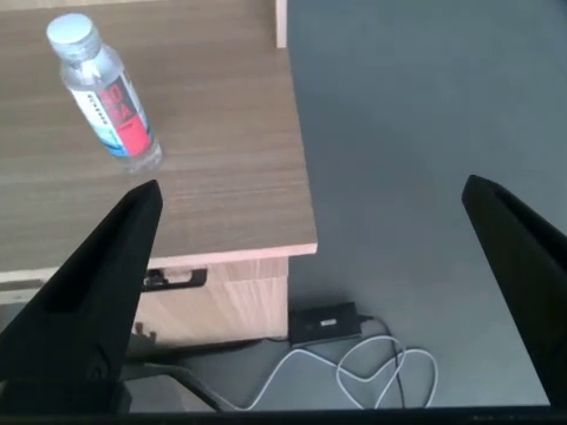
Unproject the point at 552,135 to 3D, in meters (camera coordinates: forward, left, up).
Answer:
(1.477, -1.034, 0.298)

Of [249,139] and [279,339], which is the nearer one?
[249,139]

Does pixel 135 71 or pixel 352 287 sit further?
pixel 352 287

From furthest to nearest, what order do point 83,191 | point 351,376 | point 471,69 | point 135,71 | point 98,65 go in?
point 471,69 > point 351,376 > point 135,71 > point 83,191 > point 98,65

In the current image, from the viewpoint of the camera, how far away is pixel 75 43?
1.048 ft

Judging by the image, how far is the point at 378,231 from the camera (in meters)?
1.27

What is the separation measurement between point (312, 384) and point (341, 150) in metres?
0.81

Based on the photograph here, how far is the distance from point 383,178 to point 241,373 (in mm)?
797

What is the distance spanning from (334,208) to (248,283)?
758mm

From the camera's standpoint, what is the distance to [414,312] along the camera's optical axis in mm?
1142

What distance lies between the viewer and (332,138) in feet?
4.77

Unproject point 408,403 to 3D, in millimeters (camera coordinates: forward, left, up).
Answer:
(1031, -335, -513)

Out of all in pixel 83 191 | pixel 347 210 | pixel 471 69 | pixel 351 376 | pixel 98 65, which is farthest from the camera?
pixel 471 69

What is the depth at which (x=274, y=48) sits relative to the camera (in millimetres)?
602

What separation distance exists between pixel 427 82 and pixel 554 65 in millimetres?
587

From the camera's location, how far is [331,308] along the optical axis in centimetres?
111.6

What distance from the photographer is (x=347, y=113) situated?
151.5 cm

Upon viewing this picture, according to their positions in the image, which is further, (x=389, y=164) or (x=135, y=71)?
(x=389, y=164)

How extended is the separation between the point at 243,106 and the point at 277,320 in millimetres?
487

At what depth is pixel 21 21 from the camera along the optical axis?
63.9cm

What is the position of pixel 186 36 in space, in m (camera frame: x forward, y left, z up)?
(0.617, 0.157, 0.285)

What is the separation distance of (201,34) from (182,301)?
1.438 feet

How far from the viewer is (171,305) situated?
2.152ft
